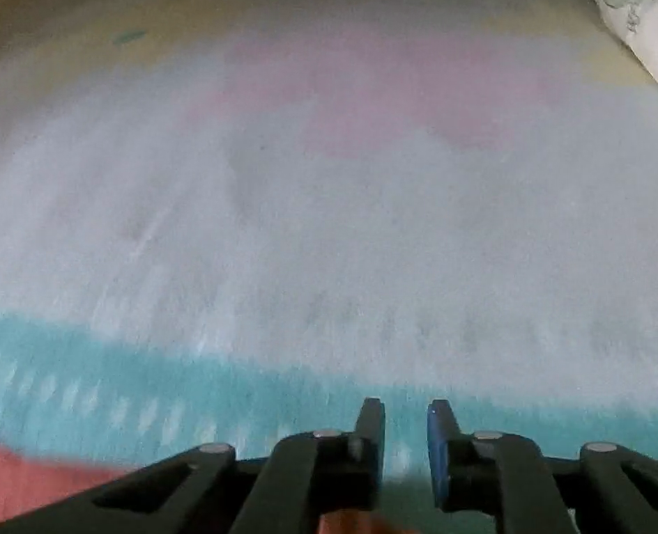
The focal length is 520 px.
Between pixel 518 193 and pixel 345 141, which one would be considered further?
pixel 345 141

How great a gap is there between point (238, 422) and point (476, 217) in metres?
0.185

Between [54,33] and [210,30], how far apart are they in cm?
32.8

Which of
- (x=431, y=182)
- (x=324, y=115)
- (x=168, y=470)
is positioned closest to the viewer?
(x=168, y=470)

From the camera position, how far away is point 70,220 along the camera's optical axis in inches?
14.23

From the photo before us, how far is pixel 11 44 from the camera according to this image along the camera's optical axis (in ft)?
2.280

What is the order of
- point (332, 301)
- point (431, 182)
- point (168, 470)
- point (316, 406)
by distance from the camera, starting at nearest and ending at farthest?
1. point (168, 470)
2. point (316, 406)
3. point (332, 301)
4. point (431, 182)

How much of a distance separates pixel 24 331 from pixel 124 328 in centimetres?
7.8

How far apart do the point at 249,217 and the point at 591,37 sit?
432 millimetres

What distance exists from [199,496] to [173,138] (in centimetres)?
38.8

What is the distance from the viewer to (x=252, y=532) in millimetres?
63

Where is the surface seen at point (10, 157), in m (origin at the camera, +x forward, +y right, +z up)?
(0.443, -0.322, 0.112)

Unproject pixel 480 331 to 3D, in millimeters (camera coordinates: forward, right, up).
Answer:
(256, 77, -33)

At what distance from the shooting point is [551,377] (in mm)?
232

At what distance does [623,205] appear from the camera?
1.004 ft

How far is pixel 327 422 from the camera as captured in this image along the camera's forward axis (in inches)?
9.17

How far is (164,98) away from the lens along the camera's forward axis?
46.7cm

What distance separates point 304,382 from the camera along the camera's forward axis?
0.249 metres

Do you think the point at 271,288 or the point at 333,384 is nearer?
the point at 333,384

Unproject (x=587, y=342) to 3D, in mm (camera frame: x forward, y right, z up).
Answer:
(242, 132, -38)

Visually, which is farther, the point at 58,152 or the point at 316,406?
the point at 58,152

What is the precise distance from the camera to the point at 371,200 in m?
0.333

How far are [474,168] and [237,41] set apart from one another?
1.094 feet
